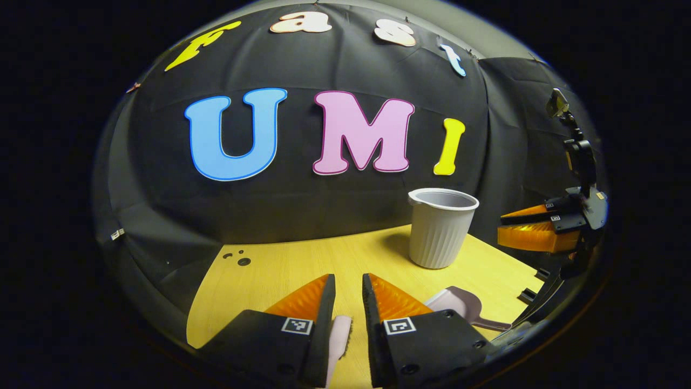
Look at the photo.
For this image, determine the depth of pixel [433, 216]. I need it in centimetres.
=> Approximately 42.2 centimetres
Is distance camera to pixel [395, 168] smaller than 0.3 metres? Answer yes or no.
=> No
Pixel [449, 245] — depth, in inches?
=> Approximately 16.7 inches
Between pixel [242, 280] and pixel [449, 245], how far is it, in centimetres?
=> Approximately 64.3 centimetres
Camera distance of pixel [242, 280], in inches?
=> Approximately 16.2 inches
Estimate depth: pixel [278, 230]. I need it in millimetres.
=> Approximately 601 millimetres
